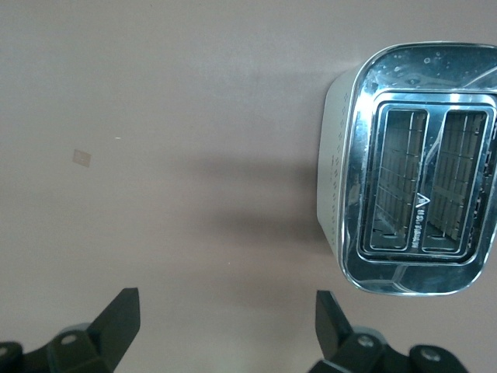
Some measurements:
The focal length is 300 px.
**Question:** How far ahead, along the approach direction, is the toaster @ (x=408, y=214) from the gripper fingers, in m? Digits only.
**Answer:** 0.14

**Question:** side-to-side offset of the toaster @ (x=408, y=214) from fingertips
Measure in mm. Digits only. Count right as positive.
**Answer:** +171

